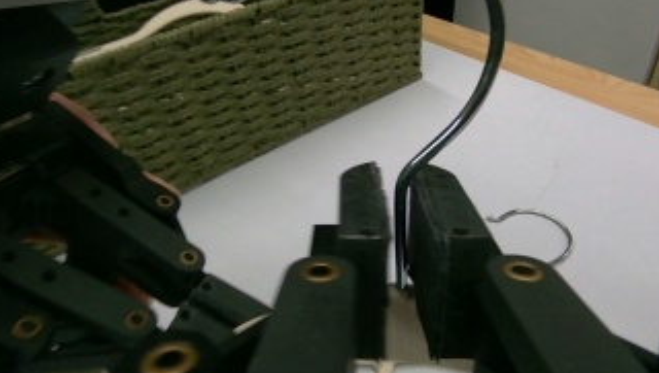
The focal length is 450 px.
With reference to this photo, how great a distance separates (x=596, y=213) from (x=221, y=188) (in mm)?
267

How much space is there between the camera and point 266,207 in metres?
0.330

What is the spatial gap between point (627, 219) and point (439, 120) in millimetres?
166

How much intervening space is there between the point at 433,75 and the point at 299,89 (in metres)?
0.156

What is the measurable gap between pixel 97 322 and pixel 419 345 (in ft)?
0.242

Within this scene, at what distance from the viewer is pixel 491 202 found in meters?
0.302

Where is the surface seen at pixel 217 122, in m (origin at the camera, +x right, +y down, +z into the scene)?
(-0.084, -0.048, 0.341)

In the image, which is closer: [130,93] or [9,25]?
[9,25]

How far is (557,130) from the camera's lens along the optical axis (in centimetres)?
35.1

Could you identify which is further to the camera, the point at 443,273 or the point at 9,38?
the point at 9,38

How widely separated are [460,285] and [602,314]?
0.659 feet

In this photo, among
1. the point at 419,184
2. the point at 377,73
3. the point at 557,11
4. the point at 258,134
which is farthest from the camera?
the point at 557,11

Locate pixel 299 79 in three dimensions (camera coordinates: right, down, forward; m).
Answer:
(-0.024, -0.087, 0.364)

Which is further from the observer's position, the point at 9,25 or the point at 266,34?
the point at 266,34

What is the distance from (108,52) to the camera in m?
0.280

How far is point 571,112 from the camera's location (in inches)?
14.48

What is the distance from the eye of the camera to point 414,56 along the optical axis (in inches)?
16.74

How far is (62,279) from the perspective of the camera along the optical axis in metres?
0.111

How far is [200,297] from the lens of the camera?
13.4cm

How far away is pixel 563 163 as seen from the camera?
1.054 feet

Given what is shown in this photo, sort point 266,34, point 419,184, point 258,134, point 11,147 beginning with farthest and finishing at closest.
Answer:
point 258,134 → point 266,34 → point 11,147 → point 419,184

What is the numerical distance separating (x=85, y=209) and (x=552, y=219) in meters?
0.264

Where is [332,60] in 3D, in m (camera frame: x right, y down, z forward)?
(0.003, -0.106, 0.373)
